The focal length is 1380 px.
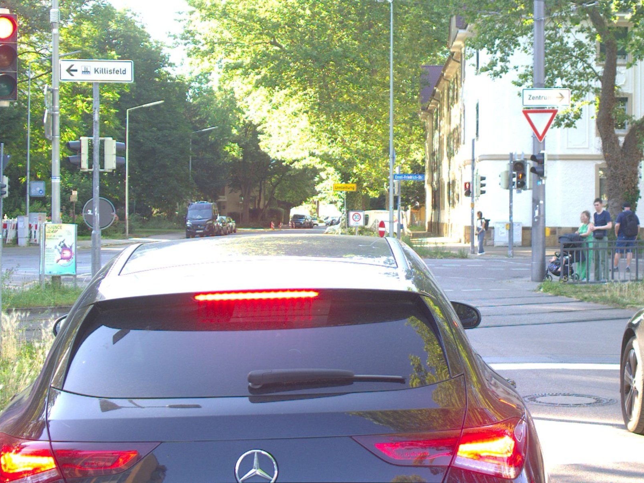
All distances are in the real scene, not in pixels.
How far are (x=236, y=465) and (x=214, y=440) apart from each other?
96mm

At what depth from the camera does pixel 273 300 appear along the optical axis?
13.3ft

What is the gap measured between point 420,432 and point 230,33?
6257cm

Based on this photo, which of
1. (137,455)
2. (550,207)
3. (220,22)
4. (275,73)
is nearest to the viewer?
(137,455)

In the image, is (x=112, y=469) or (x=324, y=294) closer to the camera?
(x=112, y=469)

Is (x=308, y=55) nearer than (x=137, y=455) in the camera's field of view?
No

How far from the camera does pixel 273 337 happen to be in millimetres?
4024

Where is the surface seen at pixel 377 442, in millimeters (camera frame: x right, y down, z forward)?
(147, 530, 3654)

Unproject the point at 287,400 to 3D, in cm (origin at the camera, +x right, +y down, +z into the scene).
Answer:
(-9, 43, 376)

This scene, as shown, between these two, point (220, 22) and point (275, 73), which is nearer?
point (220, 22)

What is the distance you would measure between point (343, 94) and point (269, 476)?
62.3 meters

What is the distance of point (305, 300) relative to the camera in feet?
13.2

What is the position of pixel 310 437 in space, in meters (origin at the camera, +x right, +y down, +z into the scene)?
(-0.03, 0.52, 3.68)

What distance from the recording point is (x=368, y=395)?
3.81m

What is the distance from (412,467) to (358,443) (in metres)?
0.29

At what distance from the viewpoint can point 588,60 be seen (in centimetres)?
4794

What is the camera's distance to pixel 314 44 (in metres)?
63.8

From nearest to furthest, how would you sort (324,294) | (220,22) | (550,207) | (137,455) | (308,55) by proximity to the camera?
(137,455) < (324,294) < (550,207) < (308,55) < (220,22)

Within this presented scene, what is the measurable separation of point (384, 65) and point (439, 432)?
2321 inches

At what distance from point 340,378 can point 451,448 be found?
358 millimetres

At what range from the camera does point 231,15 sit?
64587mm

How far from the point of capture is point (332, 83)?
6684 centimetres

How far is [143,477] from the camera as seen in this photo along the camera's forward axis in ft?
12.0
